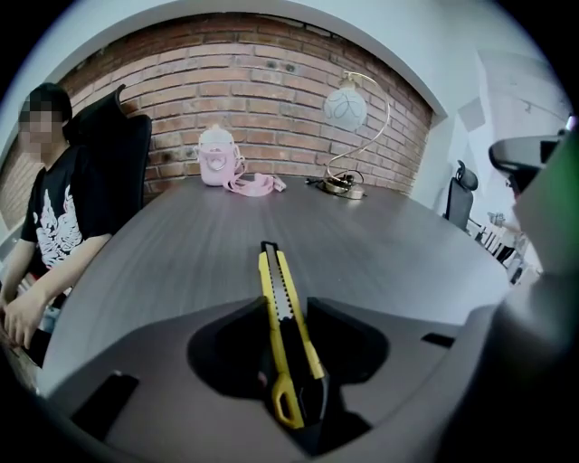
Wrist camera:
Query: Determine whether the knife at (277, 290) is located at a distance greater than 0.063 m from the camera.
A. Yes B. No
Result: A
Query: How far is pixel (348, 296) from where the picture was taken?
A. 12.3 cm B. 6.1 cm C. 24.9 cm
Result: A
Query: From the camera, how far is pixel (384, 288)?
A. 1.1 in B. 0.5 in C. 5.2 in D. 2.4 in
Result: C
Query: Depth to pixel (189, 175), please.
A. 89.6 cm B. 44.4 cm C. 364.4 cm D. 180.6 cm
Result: B
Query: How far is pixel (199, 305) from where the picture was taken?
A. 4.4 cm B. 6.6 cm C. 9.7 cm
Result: C
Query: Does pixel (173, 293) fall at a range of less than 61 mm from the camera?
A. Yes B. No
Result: B
